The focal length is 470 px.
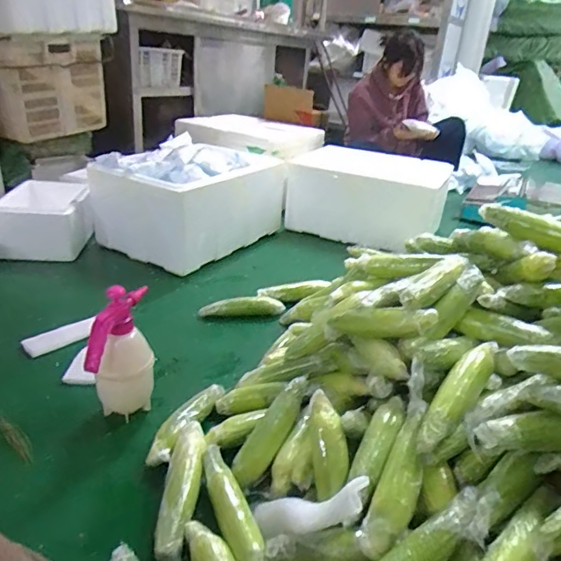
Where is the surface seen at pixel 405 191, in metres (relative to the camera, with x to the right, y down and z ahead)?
(0.483, -0.342, 1.807)

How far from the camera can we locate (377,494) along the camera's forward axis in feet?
2.197

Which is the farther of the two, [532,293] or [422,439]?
[532,293]

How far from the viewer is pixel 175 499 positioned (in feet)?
2.391

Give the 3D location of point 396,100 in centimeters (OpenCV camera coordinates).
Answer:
(52.4, -81.2, 211.5)

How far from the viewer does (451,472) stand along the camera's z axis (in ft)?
2.376

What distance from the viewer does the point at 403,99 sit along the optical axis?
213.6 cm

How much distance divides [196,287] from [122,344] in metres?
0.595

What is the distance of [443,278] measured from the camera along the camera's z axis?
0.879 meters

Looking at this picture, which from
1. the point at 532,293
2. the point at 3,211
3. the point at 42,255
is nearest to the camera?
the point at 532,293

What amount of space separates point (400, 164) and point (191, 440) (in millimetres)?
1559

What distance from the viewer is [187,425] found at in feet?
2.835

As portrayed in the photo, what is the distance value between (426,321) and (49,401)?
2.639ft

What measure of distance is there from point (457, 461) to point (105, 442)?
636 millimetres

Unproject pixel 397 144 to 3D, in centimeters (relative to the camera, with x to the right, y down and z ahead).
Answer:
(54.8, -63.3, 218.8)

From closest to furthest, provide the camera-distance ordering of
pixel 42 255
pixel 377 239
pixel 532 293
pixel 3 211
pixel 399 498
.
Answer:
pixel 399 498 < pixel 532 293 < pixel 3 211 < pixel 42 255 < pixel 377 239

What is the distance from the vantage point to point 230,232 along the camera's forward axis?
184.1 centimetres

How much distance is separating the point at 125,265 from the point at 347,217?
2.855 ft

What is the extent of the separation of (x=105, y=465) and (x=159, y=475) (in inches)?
4.42

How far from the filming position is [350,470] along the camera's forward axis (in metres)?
0.713

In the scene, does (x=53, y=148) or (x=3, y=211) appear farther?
(x=53, y=148)

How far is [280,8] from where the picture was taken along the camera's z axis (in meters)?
2.516
